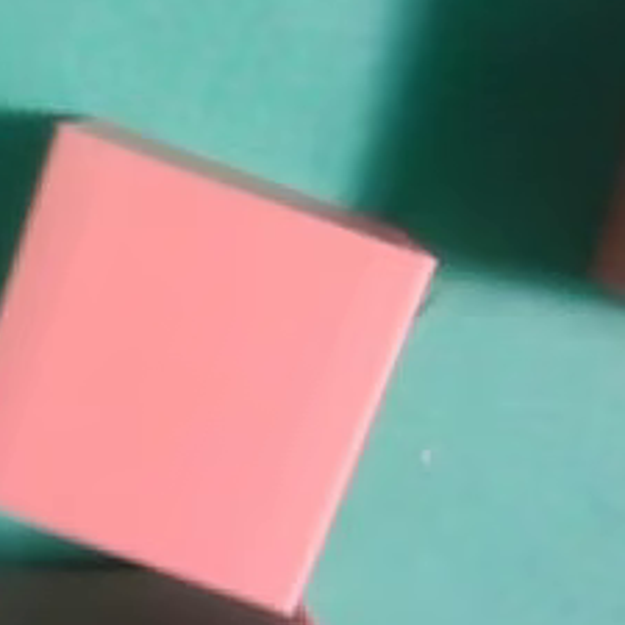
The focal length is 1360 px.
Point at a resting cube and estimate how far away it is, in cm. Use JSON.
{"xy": [201, 326], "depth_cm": 10.4}
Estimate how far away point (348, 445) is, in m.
0.106
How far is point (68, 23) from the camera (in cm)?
12.9
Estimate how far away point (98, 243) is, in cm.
10.3
